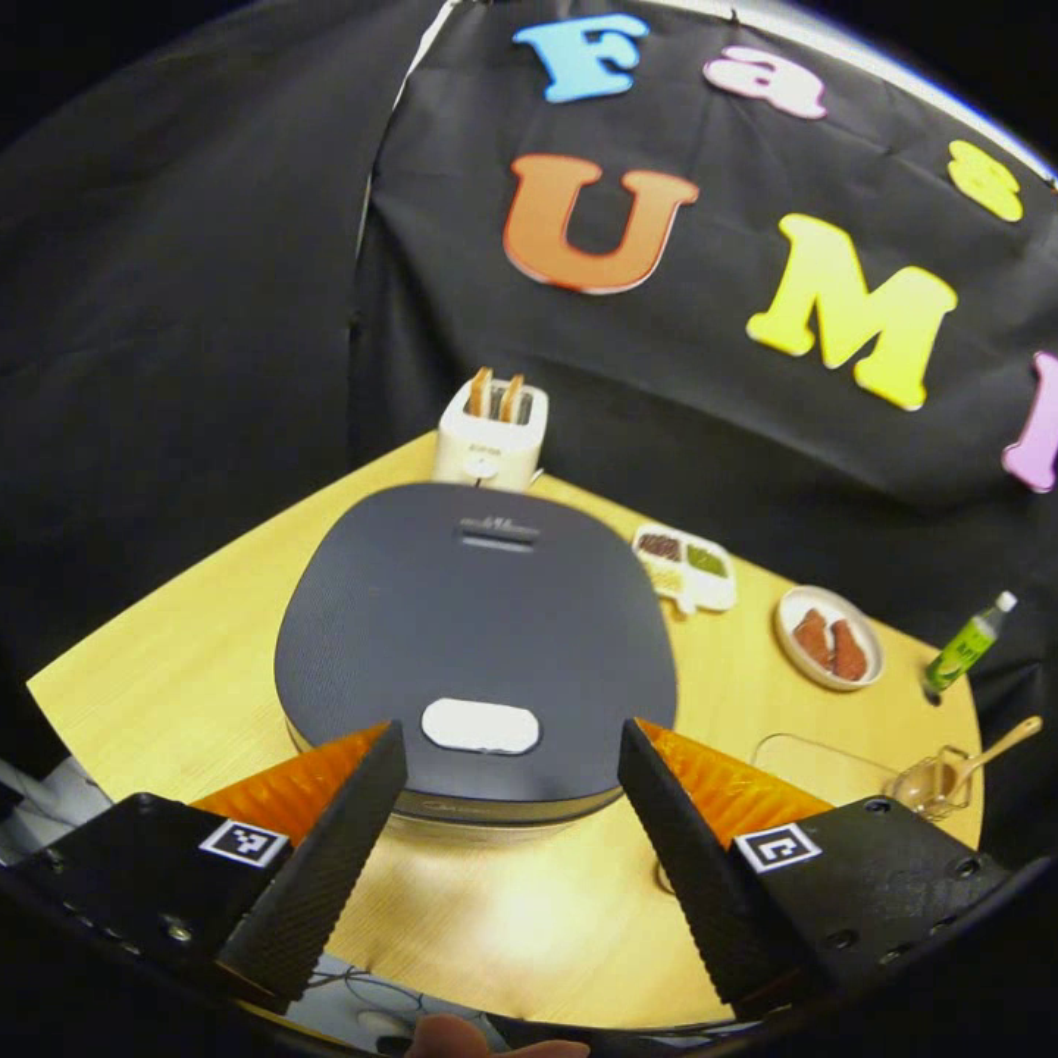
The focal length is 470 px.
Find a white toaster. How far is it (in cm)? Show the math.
Location: (492, 429)
Edges: (440, 421), (543, 436)
Size in pixels = sqrt((543 - 440)**2 + (436 - 421)**2) = 104 px
Actual size ~ 11.2 cm
Distance = focal length * actual size / size in pixels = 470 * 11.2 / 104 = 50.6 cm
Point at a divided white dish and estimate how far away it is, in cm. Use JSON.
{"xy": [688, 565], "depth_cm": 59.6}
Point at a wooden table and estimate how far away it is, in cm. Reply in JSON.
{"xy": [180, 691], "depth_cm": 29.8}
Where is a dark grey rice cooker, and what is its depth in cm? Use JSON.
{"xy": [476, 631], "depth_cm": 22.1}
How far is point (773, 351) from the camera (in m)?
0.62
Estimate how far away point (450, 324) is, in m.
0.75
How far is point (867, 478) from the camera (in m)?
0.65
